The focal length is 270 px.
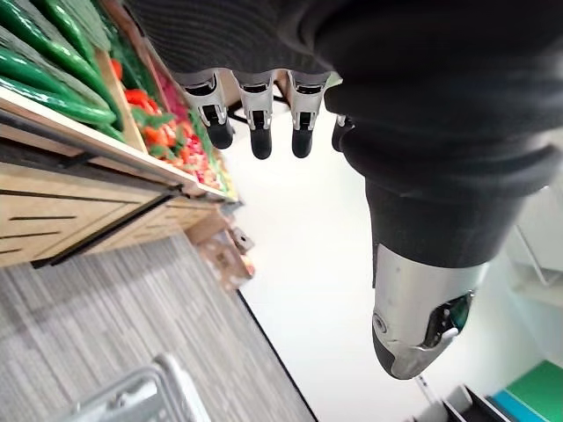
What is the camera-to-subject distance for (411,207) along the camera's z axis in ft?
0.251

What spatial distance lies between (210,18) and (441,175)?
0.070m

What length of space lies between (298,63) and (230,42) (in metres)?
0.022

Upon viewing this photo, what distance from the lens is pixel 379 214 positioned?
0.286 feet

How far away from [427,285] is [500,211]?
3.5cm

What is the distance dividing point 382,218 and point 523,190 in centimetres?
3.5

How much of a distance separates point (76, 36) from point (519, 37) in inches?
21.97

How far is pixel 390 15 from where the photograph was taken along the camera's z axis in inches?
1.85

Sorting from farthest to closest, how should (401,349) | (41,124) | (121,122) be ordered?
(121,122)
(41,124)
(401,349)

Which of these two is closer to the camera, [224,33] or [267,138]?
[224,33]

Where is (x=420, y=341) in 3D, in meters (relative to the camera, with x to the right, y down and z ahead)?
(0.058, 0.054, 0.117)

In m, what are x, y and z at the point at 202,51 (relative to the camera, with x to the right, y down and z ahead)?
(-0.026, -0.051, 0.081)

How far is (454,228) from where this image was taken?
74mm

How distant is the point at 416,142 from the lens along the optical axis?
61 millimetres

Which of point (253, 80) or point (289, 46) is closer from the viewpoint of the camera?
point (289, 46)

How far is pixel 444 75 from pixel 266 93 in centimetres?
13.3

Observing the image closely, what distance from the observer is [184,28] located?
0.072 metres

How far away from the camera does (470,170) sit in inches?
2.41

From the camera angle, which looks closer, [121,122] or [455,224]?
[455,224]

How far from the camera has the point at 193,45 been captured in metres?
0.078

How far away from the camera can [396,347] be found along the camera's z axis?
0.429 ft

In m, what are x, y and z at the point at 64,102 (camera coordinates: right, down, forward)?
(-0.287, -0.150, 0.341)

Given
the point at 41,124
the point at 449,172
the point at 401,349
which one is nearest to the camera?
the point at 449,172
